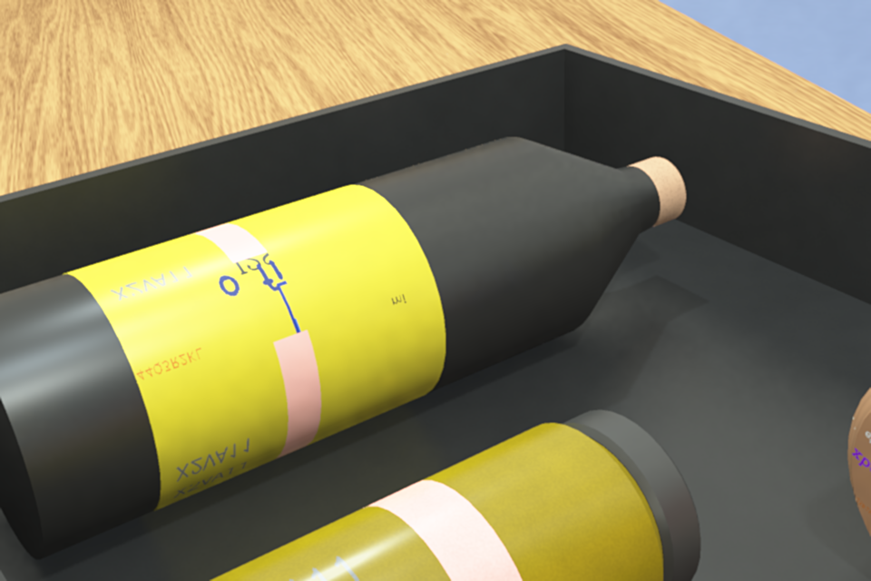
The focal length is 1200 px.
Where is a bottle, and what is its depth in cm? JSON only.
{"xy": [298, 326], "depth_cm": 40.9}
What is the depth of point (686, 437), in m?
0.456
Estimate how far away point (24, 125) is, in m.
0.806
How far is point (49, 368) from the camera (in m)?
0.370
